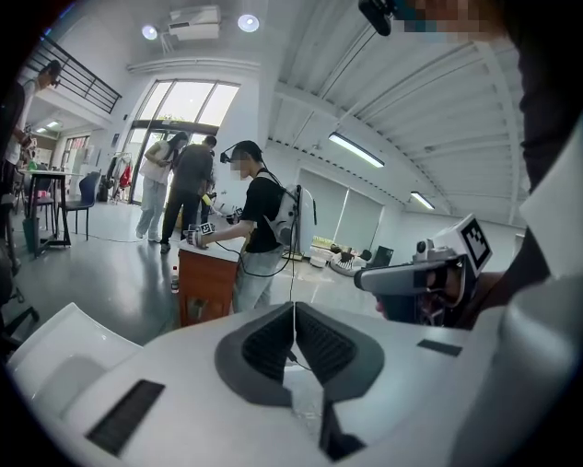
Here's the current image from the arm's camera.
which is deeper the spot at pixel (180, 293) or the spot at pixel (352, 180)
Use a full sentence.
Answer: Ranking the spot at pixel (180, 293) and the spot at pixel (352, 180) by depth, the farther comes out as the spot at pixel (352, 180).
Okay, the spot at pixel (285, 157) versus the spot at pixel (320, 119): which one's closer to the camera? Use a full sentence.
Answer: The nearer to the camera, of the spot at pixel (285, 157) and the spot at pixel (320, 119), is the spot at pixel (320, 119).
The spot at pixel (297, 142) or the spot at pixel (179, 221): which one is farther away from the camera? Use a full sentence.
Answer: Between the spot at pixel (179, 221) and the spot at pixel (297, 142), the one that lies farther from the camera is the spot at pixel (297, 142).
